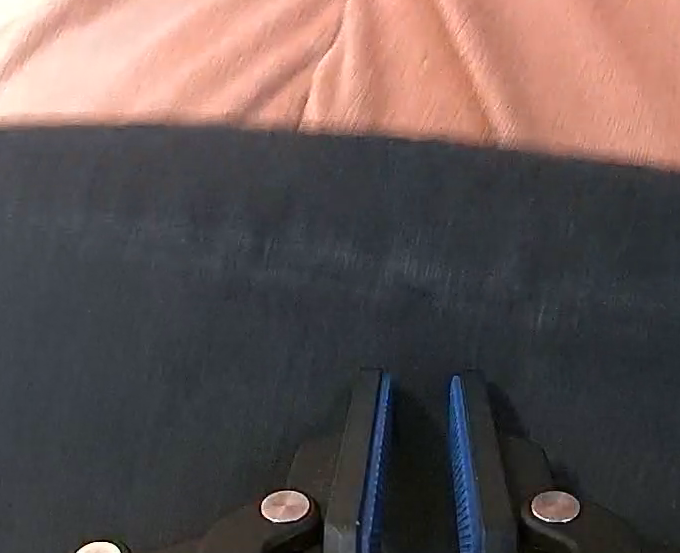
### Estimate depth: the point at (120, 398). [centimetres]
~14 cm

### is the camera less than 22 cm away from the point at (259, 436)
Yes

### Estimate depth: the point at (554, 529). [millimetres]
~73 mm

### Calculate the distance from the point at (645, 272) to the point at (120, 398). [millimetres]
~114 mm

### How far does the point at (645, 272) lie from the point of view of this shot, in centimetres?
~11 cm

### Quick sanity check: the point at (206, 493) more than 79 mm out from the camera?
Yes

